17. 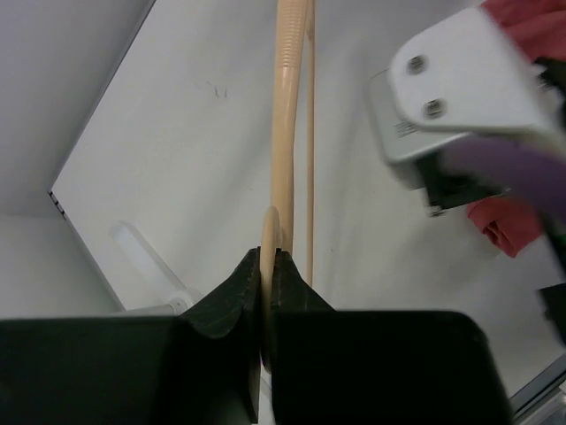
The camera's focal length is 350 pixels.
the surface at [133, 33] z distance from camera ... 59.6 cm
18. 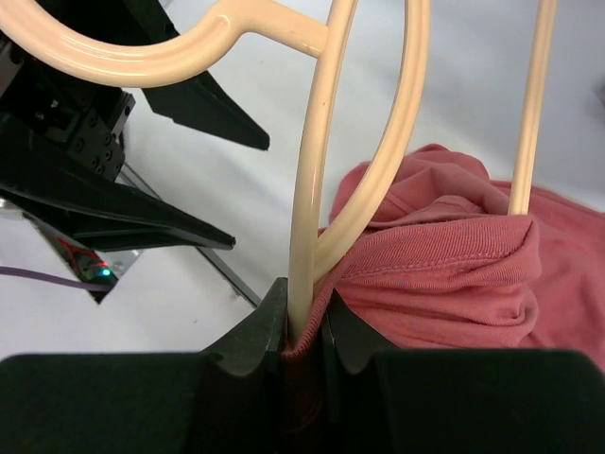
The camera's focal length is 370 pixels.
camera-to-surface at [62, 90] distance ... 16.0 cm
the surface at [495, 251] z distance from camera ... 14.8 cm
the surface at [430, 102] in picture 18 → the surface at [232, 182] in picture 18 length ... 24.0 cm
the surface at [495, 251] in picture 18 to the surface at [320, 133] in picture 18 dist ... 9.3 cm
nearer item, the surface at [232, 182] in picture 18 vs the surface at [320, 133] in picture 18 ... the surface at [320, 133] in picture 18
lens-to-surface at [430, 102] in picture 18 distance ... 40.3 cm
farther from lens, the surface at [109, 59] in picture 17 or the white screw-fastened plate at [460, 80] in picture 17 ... the surface at [109, 59] in picture 17
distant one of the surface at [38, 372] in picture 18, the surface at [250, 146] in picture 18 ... the surface at [250, 146] in picture 18
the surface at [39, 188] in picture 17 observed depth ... 70.1 cm
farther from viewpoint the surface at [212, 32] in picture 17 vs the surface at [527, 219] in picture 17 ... the surface at [212, 32] in picture 17
